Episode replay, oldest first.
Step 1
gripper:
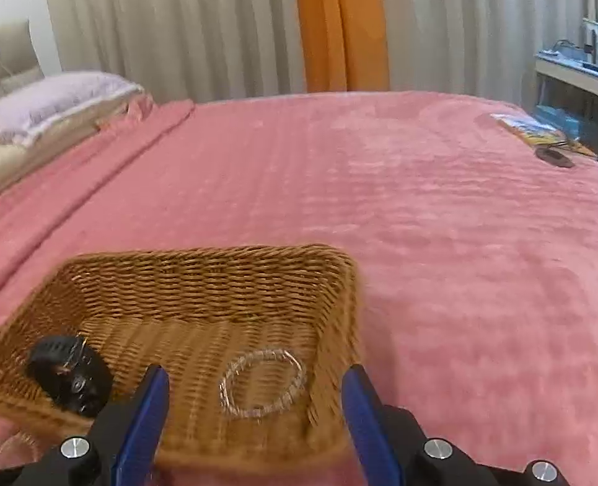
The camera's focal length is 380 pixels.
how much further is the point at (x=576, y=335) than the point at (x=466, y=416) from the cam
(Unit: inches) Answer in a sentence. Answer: The depth of the point at (x=576, y=335) exceeds that of the point at (x=466, y=416) by 1.8 inches.
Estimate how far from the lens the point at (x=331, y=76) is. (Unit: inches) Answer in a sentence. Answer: In this image, the depth of the point at (x=331, y=76) is roughly 69.6 inches.
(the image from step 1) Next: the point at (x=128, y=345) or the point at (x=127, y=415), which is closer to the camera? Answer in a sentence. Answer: From the camera's viewpoint, the closer of the point at (x=128, y=345) and the point at (x=127, y=415) is the point at (x=127, y=415).
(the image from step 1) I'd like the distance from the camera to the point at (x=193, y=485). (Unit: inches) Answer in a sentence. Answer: Seen from the camera, the point at (x=193, y=485) lies at a depth of 7.6 inches.
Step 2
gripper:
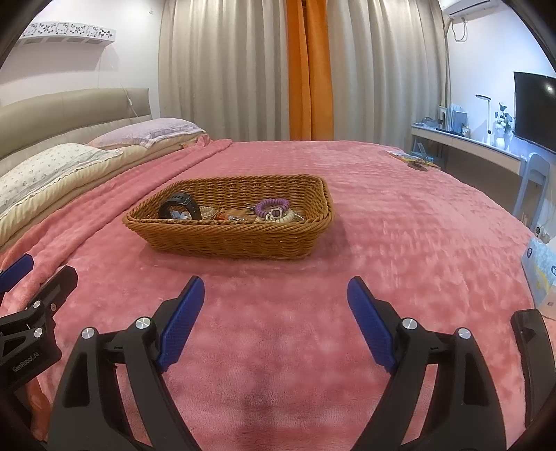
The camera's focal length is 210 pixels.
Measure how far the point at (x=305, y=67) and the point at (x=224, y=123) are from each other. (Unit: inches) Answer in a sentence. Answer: Going straight from the point at (x=305, y=67) to the point at (x=224, y=123) covers 37.0 inches.
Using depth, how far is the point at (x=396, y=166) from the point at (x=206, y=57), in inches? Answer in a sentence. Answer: Measured point to point, the point at (x=396, y=166) and the point at (x=206, y=57) are 79.3 inches apart.
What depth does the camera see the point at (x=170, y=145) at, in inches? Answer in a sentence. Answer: The range from the camera to the point at (x=170, y=145) is 37.7 inches.
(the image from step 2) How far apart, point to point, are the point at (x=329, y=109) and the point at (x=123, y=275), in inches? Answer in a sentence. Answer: The direct distance between the point at (x=329, y=109) and the point at (x=123, y=275) works out to 79.6 inches.
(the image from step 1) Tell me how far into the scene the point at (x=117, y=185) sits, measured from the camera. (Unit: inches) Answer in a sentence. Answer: Measured from the camera, the point at (x=117, y=185) is 26.3 inches away.
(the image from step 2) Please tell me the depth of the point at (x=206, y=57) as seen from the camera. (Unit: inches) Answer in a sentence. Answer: The range from the camera to the point at (x=206, y=57) is 60.3 inches.
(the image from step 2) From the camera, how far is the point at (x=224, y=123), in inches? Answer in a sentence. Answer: Along the camera's viewing axis, the point at (x=224, y=123) is 73.7 inches out.
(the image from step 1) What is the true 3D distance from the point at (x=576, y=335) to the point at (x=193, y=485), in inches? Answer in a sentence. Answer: Measured point to point, the point at (x=576, y=335) and the point at (x=193, y=485) are 13.0 inches apart.
